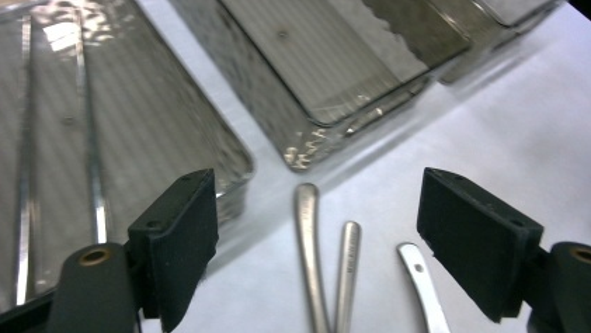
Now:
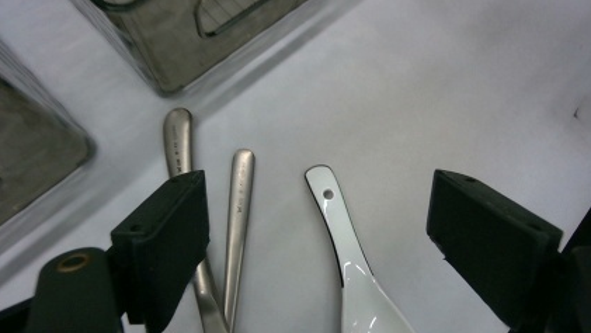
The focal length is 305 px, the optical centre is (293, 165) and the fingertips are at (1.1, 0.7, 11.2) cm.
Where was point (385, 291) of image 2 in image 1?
out of view
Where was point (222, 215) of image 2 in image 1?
[334, 273]
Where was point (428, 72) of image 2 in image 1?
[491, 179]
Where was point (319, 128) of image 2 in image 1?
[408, 213]
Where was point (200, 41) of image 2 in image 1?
[339, 139]
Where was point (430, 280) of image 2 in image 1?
out of view
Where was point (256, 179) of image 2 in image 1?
[361, 246]
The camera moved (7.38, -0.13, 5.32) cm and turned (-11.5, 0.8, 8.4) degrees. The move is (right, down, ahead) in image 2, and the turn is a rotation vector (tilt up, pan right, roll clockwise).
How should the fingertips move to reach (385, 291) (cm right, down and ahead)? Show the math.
Same point in image 1: out of view, so can't triangulate
Estimated depth ≈ 17.5 cm
Right of the camera = (x - centre x) · depth / focal length = (385 - 293) · 17.5 / 305 = 5.3 cm
Down from the camera = (y - centre y) · depth / focal length = (291 - 165) · 17.5 / 305 = 7.2 cm
From the fingertips = (right, down, depth) - fingertips = (5.3, 7.2, 17.5) - (1.1, 0.7, 11.2) = (4.2, 6.5, 6.3) cm
Would closing now pinch that exact spot? no
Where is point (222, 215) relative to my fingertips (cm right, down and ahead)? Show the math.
Same point in image 1: (334, 273)
Lens distortion: small
With the camera's turn undone = (334, 273) rotated by (11.5, -0.8, -8.4) degrees = (338, 202)
Shift in x = 338 - 222 = 116 px
Pixels from centre = 338 - 293 = 45 px
Depth = (focal length · move right - pixels from centre · move ahead) / shift = (305 · 7.38 - 45 · 5.32) / 116 = (2250.9 - 239.4) / 116 = 2011.5 / 116 = 17.3 cm
Right of the camera = (x - centre x) · depth / focal length = (222 - 293) · 17.3 / 305 = -4.0 cm
Down from the camera = (y - centre y) · depth / focal length = (215 - 165) · 17.3 / 305 = 2.8 cm
From the fingertips = (right, down, depth) - fingertips = (-4.0, 2.8, 17.3) - (1.1, 0.7, 11.2) = (-5.1, 2.1, 6.1) cm
Would closing now pinch that exact spot? no
